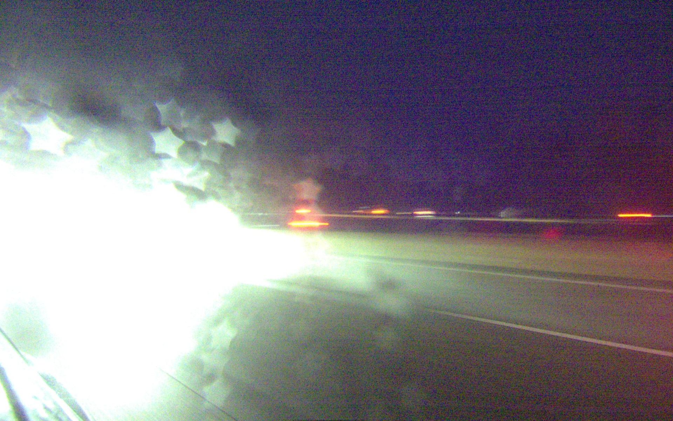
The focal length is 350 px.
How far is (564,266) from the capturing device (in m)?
8.50

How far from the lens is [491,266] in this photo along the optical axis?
9.55 m

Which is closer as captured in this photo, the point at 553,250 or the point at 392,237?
the point at 553,250

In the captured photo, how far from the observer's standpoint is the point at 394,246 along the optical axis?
11.8 meters

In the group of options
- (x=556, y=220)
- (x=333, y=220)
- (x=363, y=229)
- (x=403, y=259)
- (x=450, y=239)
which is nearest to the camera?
(x=450, y=239)

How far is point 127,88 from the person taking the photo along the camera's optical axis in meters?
1.39

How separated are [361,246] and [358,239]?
1.02 ft

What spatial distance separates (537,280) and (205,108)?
373 inches

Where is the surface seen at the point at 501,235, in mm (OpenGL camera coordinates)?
(5764, -852, -11865)

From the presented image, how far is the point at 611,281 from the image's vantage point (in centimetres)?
754

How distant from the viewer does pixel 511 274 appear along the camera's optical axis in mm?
8435

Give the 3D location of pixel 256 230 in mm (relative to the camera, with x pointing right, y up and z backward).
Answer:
(-3648, -1004, -17096)

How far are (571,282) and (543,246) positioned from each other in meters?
1.52

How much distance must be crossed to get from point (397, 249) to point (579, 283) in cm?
522

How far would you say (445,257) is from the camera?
10526 mm

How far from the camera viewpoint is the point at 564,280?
7631 mm

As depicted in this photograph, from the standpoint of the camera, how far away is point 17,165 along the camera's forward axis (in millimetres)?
4174

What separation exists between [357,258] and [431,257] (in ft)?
8.54

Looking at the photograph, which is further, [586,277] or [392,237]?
[392,237]

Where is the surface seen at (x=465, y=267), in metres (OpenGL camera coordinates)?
(3.80, -1.61, -9.89)

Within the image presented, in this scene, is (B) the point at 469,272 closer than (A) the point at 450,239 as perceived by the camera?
Yes

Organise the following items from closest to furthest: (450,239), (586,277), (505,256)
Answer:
(586,277) < (505,256) < (450,239)

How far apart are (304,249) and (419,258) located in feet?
16.5
